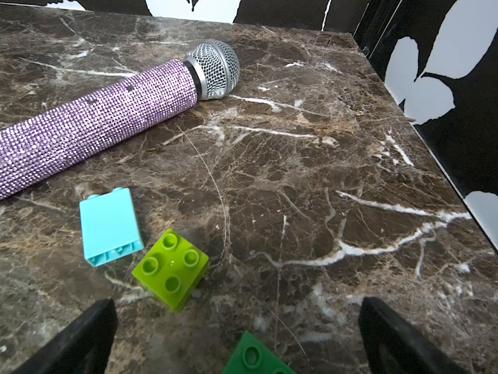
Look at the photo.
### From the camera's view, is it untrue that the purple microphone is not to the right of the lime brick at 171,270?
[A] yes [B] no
B

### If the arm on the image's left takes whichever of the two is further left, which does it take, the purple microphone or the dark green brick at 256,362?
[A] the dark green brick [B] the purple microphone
B

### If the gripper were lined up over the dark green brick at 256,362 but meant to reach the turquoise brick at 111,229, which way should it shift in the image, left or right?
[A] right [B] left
B

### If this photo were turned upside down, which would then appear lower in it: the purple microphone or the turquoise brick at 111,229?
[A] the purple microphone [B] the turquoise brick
A

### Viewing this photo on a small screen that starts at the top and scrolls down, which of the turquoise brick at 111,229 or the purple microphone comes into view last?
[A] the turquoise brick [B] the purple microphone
A

